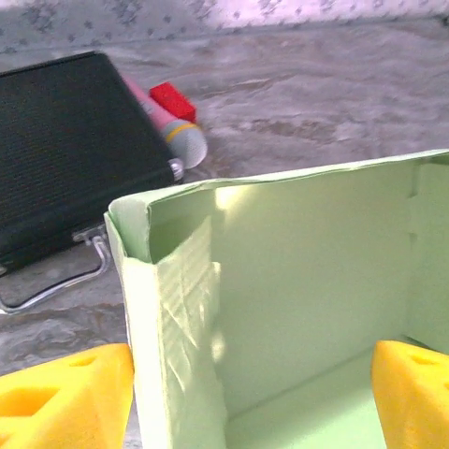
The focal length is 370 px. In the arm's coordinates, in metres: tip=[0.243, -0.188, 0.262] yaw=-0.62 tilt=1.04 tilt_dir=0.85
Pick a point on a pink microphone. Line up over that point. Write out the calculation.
Pink microphone: at (181, 136)
Spot straight below the gripper: (200, 433)
Offset right in the picture: about -0.042 m
Offset up in the picture: about 0.278 m
Picture right, in the arm's axes = (cos(yaw), sin(yaw)) = (cos(-0.62), sin(-0.62)) = (0.814, -0.581)
Picture up, in the arm's axes = (-sin(yaw), cos(yaw)) = (0.581, 0.814)
Move = offset right * picture right + offset up * picture up = -0.042 * (0.814, -0.581) + 0.278 * (0.581, 0.814) = (0.127, 0.251) m
New position = tip + move = (0.243, -0.188) + (0.127, 0.251) = (0.370, 0.063) m
Distance to move = sqrt(0.127^2 + 0.251^2) = 0.281 m
Already lined up (within 0.02 m)? 0.281 >= 0.02, so no
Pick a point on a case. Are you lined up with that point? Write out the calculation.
Case: at (26, 159)
Spot straight below the gripper: (200, 433)
Offset right in the picture: about -0.177 m
Offset up in the picture: about 0.212 m
Picture right, in the arm's axes = (cos(yaw), sin(yaw)) = (cos(-0.62), sin(-0.62)) = (0.814, -0.581)
Picture up, in the arm's axes = (-sin(yaw), cos(yaw)) = (0.581, 0.814)
Move = offset right * picture right + offset up * picture up = -0.177 * (0.814, -0.581) + 0.212 * (0.581, 0.814) = (-0.021, 0.275) m
New position = tip + move = (0.243, -0.188) + (-0.021, 0.275) = (0.222, 0.087) m
Distance to move = sqrt((-0.021)^2 + 0.275^2) = 0.276 m
Lined up (within 0.02 m)? 0.276 >= 0.02, so no
